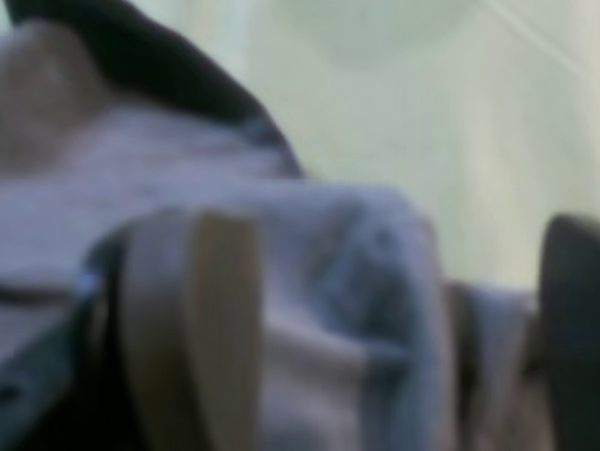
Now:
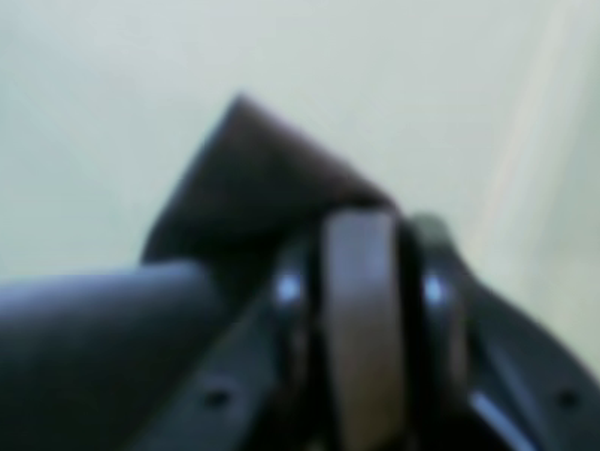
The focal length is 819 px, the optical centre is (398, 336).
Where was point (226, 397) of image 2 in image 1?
on the gripper
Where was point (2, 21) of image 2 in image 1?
out of view
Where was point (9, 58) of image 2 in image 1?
out of view
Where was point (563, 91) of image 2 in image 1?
out of view
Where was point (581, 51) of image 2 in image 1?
out of view
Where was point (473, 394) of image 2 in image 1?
on the gripper
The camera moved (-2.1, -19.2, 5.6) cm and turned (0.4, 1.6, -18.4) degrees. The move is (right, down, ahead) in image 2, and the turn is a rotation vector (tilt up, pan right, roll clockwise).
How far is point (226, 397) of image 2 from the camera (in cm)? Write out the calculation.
In image 1: it moves with the camera, so can't triangulate
Depth by eye ≈ 8.6 cm
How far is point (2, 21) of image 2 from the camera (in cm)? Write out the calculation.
In image 1: out of view, so can't triangulate
Depth by eye ≈ 27.4 cm
